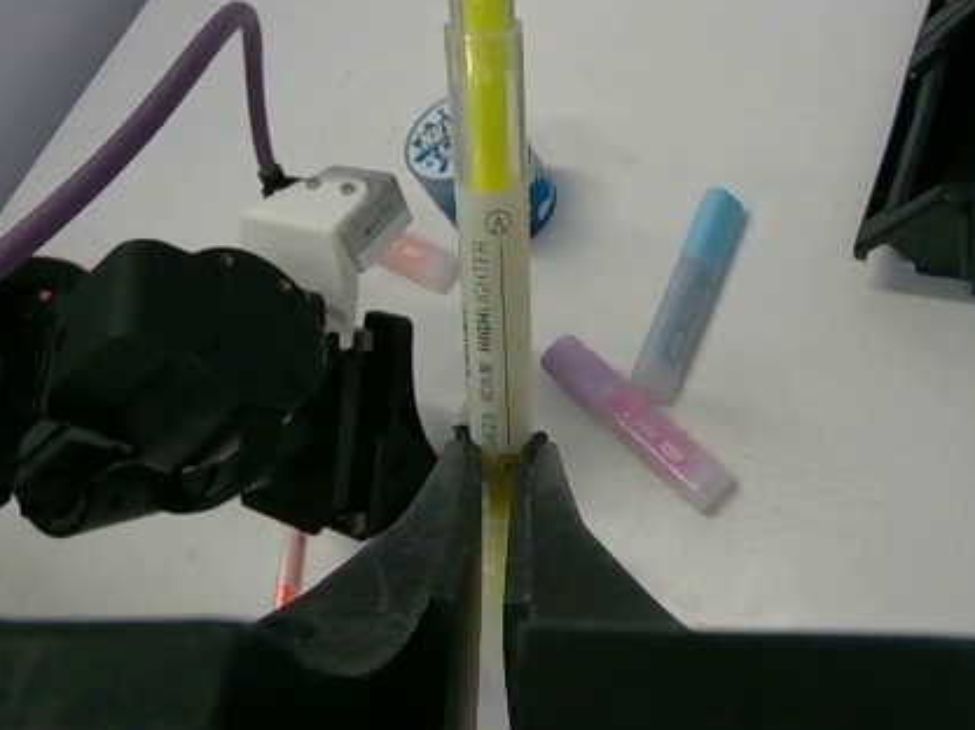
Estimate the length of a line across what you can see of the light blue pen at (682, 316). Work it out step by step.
Actual span ~ 11.6 cm
Edges: (650, 398), (731, 194)
Span in pixels = sqrt((731 - 650)**2 + (398 - 194)**2) = 219 px
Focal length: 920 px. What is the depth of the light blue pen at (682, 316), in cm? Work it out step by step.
Distance from the camera = focal length * actual span / span in pixels = 920 * 11.6 / 219 = 48.7 cm
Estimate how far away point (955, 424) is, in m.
0.40
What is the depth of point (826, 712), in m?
0.03
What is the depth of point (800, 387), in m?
0.43
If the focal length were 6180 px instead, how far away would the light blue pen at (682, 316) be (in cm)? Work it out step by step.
Distance from the camera = focal length * actual span / span in pixels = 6180 * 11.6 / 219 = 327.3 cm
